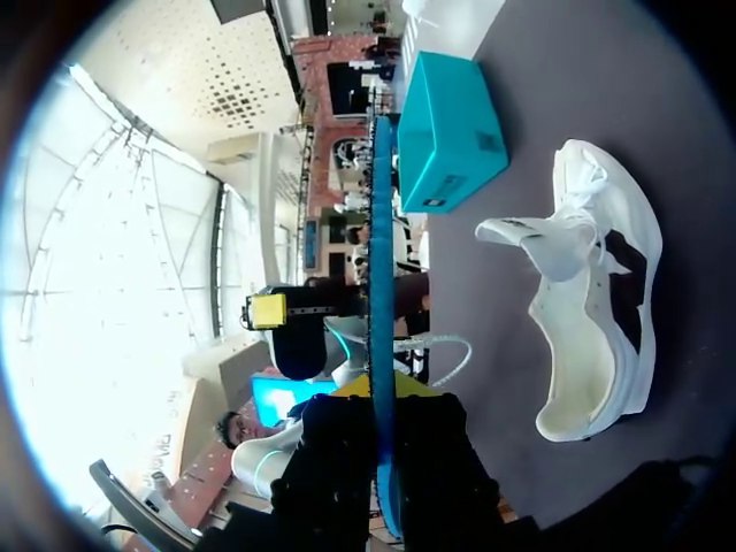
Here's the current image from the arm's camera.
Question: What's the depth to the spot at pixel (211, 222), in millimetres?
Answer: 6133 mm

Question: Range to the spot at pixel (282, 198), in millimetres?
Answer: 6619 mm

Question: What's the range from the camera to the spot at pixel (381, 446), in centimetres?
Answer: 7.3 cm

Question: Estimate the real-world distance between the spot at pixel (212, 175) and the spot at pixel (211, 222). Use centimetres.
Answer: 162.4 cm

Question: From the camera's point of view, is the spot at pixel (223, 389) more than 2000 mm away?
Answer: yes

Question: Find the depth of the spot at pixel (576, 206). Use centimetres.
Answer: 14.5 cm

